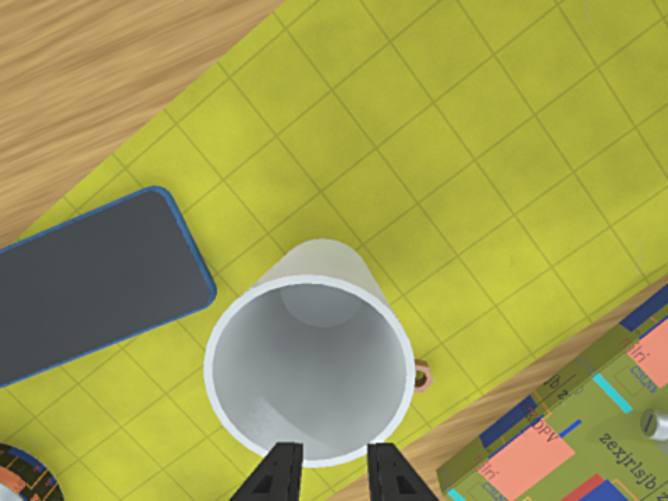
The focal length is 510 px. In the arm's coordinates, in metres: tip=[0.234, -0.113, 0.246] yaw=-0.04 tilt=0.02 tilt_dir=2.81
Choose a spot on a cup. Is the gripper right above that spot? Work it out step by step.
Cup: pixel (311, 358)
Going straight down, the gripper lands at: (342, 270)
Error right in the image ≈ -0.015 m
Error up in the image ≈ -0.037 m
Image right, in the arm's axes = (cos(yaw), sin(yaw)) = (cos(-0.04), sin(-0.04)) = (0.999, -0.040)
Image up, in the arm's axes = (-sin(yaw), cos(yaw)) = (0.040, 0.999)
Move = error right × image right + error up × image up = -0.015 × (0.999, -0.040) + (-0.037) × (0.040, 0.999) = (-0.016, -0.036) m
Target = tip + move = (0.234, -0.113) + (-0.016, -0.036) = (0.218, -0.149) m
Distance to move = √((-0.016)² + (-0.036)²) = 0.039 m
Lined up (within 0.02 m)? 0.039 ≥ 0.02, so no
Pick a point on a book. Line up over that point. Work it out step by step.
Book: pixel (632, 369)
Going straight down, the gripper lands at: (342, 270)
Error right in the image ≈ 0.154 m
Error up in the image ≈ -0.046 m
Image right, in the arm's axes = (cos(yaw), sin(yaw)) = (cos(-0.04), sin(-0.04)) = (0.999, -0.040)
Image up, in the arm's axes = (-sin(yaw), cos(yaw)) = (0.040, 0.999)
Move = error right × image right + error up × image up = 0.154 × (0.999, -0.040) + (-0.046) × (0.040, 0.999) = (0.152, -0.052) m
Target = tip + move = (0.234, -0.113) + (0.152, -0.052) = (0.386, -0.165) m
Distance to move = √(0.152² + (-0.052)²) = 0.161 m
Lined up before the move (within 0.02 m)? 0.161 ≥ 0.02, so no
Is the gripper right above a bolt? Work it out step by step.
Bolt: pixel (664, 427)
Going straight down, the gripper lands at: (342, 270)
Error right in the image ≈ 0.166 m
Error up in the image ≈ -0.071 m
Image right, in the arm's axes = (cos(yaw), sin(yaw)) = (cos(-0.04), sin(-0.04)) = (0.999, -0.040)
Image up, in the arm's axes = (-sin(yaw), cos(yaw)) = (0.040, 0.999)
Move = error right × image right + error up × image up = 0.166 × (0.999, -0.040) + (-0.071) × (0.040, 0.999) = (0.163, -0.078) m
Target = tip + move = (0.234, -0.113) + (0.163, -0.078) = (0.397, -0.191) m
Distance to move = √(0.163² + (-0.078)²) = 0.181 m
Lined up (within 0.02 m)? 0.181 ≥ 0.02, so no
